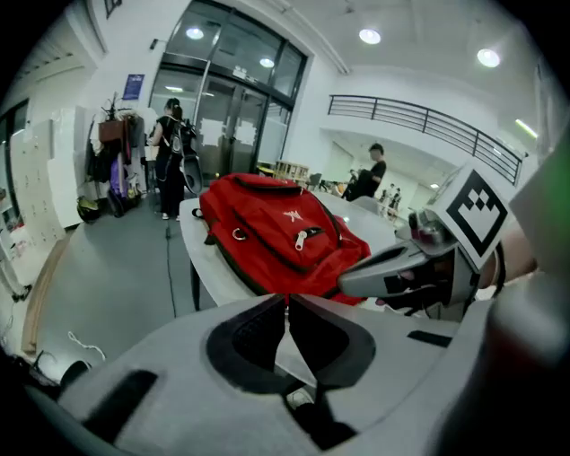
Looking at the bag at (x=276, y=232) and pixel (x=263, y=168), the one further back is pixel (x=263, y=168).
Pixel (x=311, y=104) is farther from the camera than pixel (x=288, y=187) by 278.4 centimeters.
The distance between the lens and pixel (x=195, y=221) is 33.0 centimeters.
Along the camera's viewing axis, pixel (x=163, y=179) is 118.0 centimeters out.
